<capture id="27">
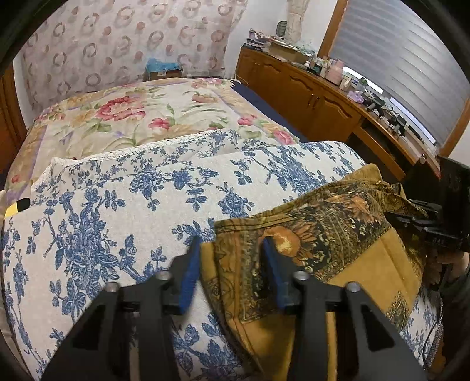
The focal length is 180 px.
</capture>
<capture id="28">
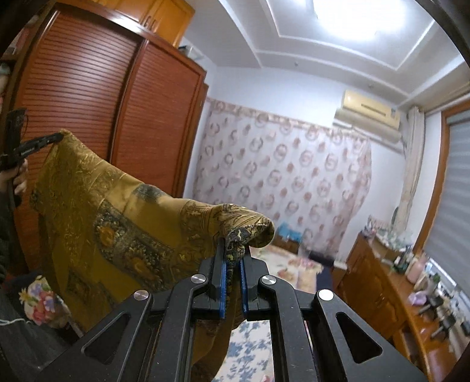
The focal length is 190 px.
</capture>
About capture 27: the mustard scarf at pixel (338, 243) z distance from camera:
4.7 inches.
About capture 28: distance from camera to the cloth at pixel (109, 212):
5.7 inches.
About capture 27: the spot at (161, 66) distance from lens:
49.4 inches.
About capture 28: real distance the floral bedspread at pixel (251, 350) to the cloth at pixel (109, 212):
21.2 inches.
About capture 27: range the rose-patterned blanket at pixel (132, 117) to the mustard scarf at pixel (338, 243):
33.1 inches.
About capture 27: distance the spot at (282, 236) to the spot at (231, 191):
2.9 inches.
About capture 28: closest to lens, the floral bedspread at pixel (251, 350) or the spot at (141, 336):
The spot at (141, 336).
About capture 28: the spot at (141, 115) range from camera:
40.4 inches.
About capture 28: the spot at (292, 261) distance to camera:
57.4 inches.
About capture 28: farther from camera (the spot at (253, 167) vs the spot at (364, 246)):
The spot at (253, 167).
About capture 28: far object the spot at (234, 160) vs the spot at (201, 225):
The spot at (234, 160).
